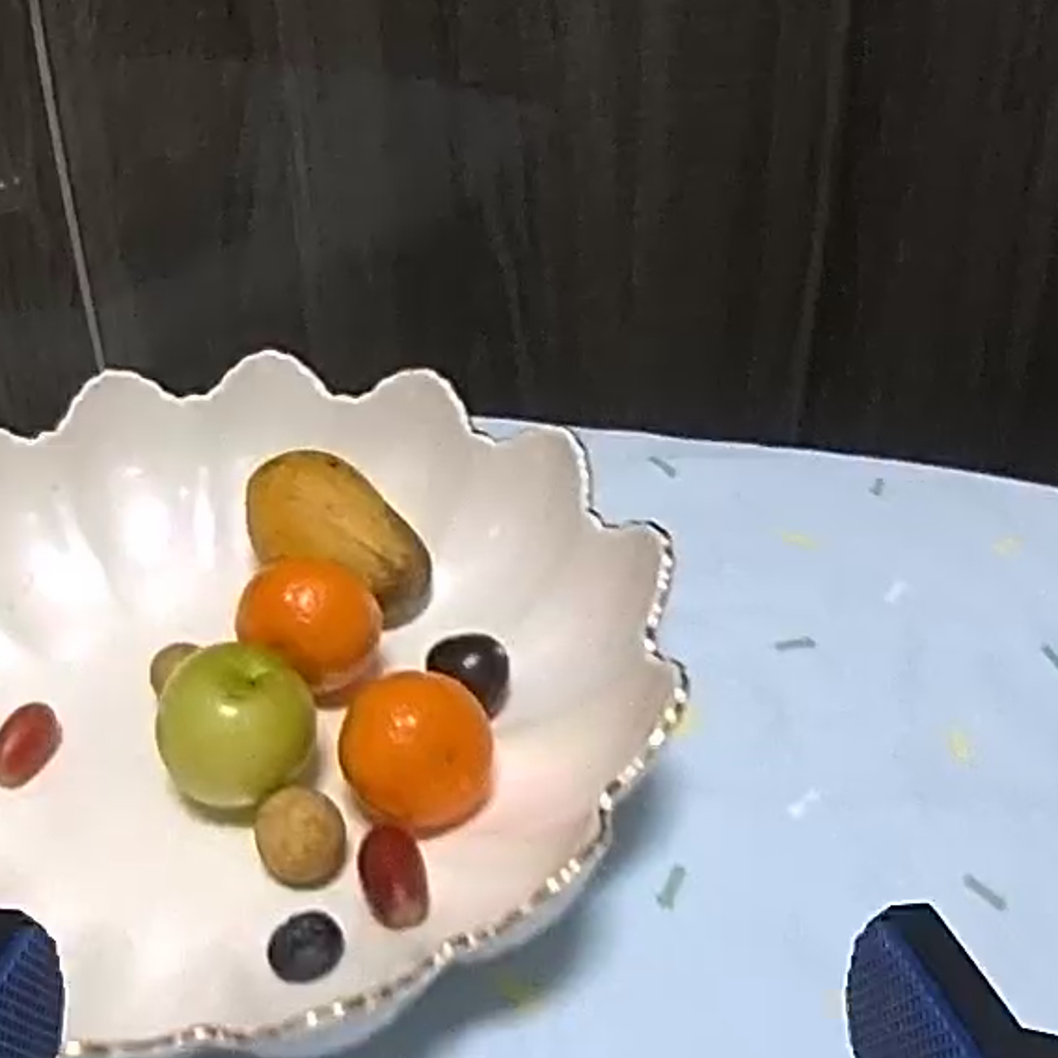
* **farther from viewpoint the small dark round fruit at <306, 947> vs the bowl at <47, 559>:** The bowl.
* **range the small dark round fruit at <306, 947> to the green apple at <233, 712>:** 7.0 cm.
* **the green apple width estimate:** 4.7 cm.
